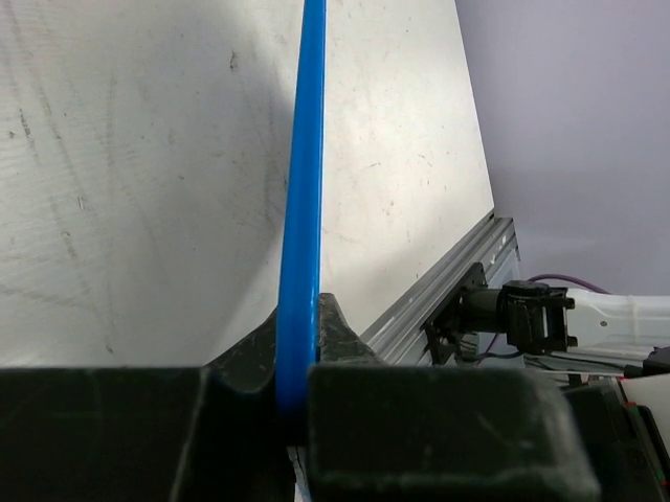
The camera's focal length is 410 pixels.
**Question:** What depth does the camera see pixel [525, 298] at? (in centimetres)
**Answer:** 50.0 cm

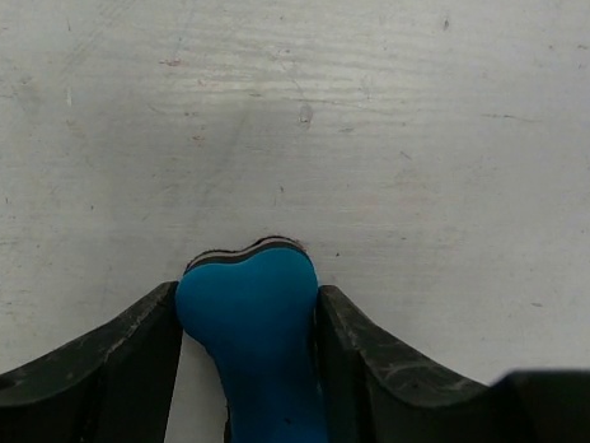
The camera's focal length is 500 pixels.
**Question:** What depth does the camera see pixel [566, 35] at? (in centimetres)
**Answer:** 14.8 cm

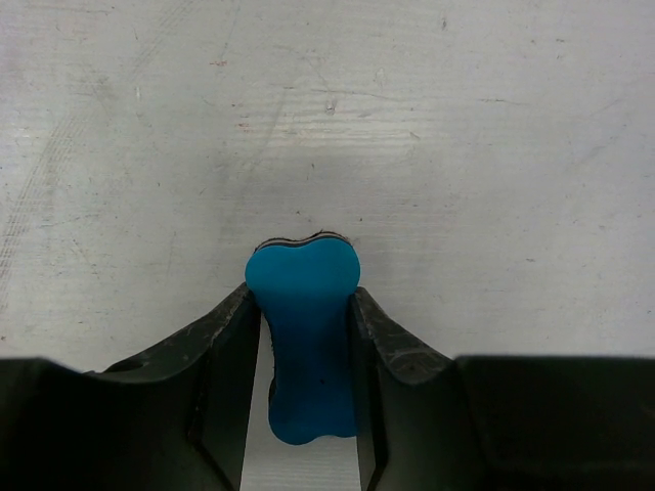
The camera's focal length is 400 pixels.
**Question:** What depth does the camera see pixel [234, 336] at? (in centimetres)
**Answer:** 10.1 cm

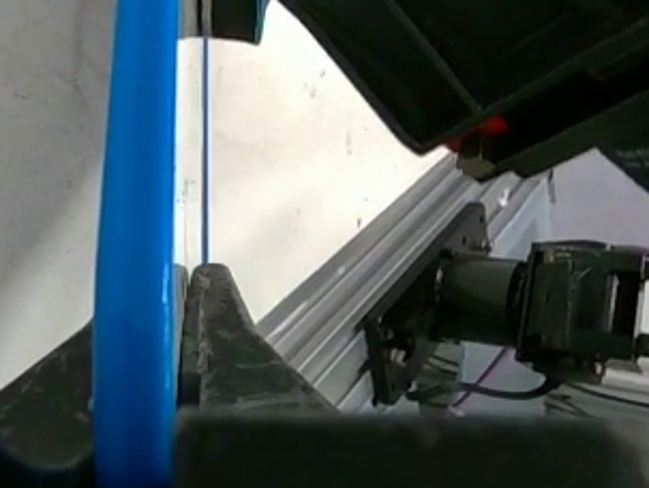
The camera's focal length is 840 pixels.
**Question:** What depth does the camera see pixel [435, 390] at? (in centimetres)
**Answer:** 65.6 cm

